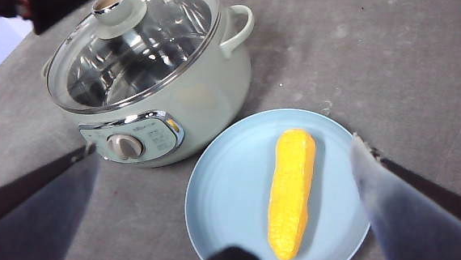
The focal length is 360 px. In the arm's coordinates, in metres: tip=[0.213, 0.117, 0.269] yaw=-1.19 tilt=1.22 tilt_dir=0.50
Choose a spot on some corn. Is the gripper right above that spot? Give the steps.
Corn: pixel (290, 191)
Spot straight below the gripper: below the image
Error right in the image ~ -0.006 m
Error up in the image ~ 0.108 m
Image right, in the arm's axes = (cos(yaw), sin(yaw)) = (cos(-1.19), sin(-1.19)) = (0.372, -0.928)
Image up, in the arm's axes = (-sin(yaw), cos(yaw)) = (0.928, 0.372)
Move = error right * image right + error up * image up = -0.006 * (0.372, -0.928) + 0.108 * (0.928, 0.372) = (0.098, 0.046) m
Goal = tip + move = (0.213, 0.117) + (0.098, 0.046) = (0.311, 0.163) m
Length of the move = sqrt(0.098**2 + 0.046**2) = 0.108 m
Lined up (within 0.02 m)? 0.108 >= 0.02, so no
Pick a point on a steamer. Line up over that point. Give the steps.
Steamer: pixel (197, 91)
Spot straight below the gripper: below the image
Error right in the image ~ -0.084 m
Error up in the image ~ 0.207 m
Image right, in the arm's axes = (cos(yaw), sin(yaw)) = (cos(-1.19), sin(-1.19)) = (0.372, -0.928)
Image up, in the arm's axes = (-sin(yaw), cos(yaw)) = (0.928, 0.372)
Move = error right * image right + error up * image up = -0.084 * (0.372, -0.928) + 0.207 * (0.928, 0.372) = (0.161, 0.155) m
Goal = tip + move = (0.213, 0.117) + (0.161, 0.155) = (0.374, 0.272) m
Length of the move = sqrt(0.161**2 + 0.155**2) = 0.223 m
Lined up before moving (within 0.02 m)? 0.223 >= 0.02, so no
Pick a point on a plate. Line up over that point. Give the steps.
Plate: pixel (222, 205)
Spot straight below the gripper: below the image
Error right in the image ~ -0.088 m
Error up in the image ~ 0.126 m
Image right, in the arm's axes = (cos(yaw), sin(yaw)) = (cos(-1.19), sin(-1.19)) = (0.372, -0.928)
Image up, in the arm's axes = (-sin(yaw), cos(yaw)) = (0.928, 0.372)
Move = error right * image right + error up * image up = -0.088 * (0.372, -0.928) + 0.126 * (0.928, 0.372) = (0.084, 0.129) m
Goal = tip + move = (0.213, 0.117) + (0.084, 0.129) = (0.297, 0.246) m
Length of the move = sqrt(0.084**2 + 0.129**2) = 0.154 m
Lined up before moving (within 0.02 m)? 0.154 >= 0.02, so no
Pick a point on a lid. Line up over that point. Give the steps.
Lid: pixel (137, 43)
Spot straight below the gripper: below the image
Error right in the image ~ -0.188 m
Error up in the image ~ 0.346 m
Image right, in the arm's axes = (cos(yaw), sin(yaw)) = (cos(-1.19), sin(-1.19)) = (0.372, -0.928)
Image up, in the arm's axes = (-sin(yaw), cos(yaw)) = (0.928, 0.372)
Move = error right * image right + error up * image up = -0.188 * (0.372, -0.928) + 0.346 * (0.928, 0.372) = (0.251, 0.303) m
Goal = tip + move = (0.213, 0.117) + (0.251, 0.303) = (0.464, 0.420) m
Length of the move = sqrt(0.251**2 + 0.303**2) = 0.393 m
Lined up before moving (within 0.02 m)? 0.393 >= 0.02, so no
